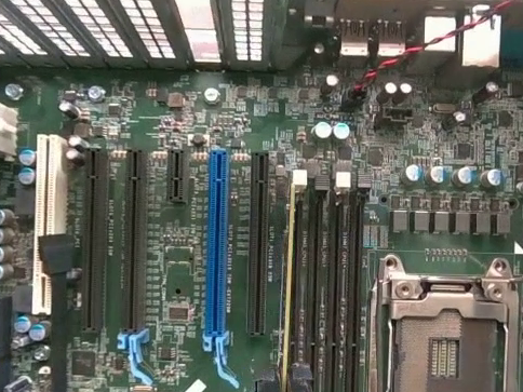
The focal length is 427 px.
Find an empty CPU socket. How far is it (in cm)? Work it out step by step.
Location: (447, 350)
Edges: (381, 350), (518, 349)
Apparent size = √((518 − 381)² + (350 − 349)²) = 137 px
True size ≈ 7.1 cm
Distance = focal length × true size / apparent size = 427 × 7.1 / 137 = 22.1 cm
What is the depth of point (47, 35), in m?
0.18
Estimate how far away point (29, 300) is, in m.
0.21
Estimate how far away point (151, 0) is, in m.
0.15
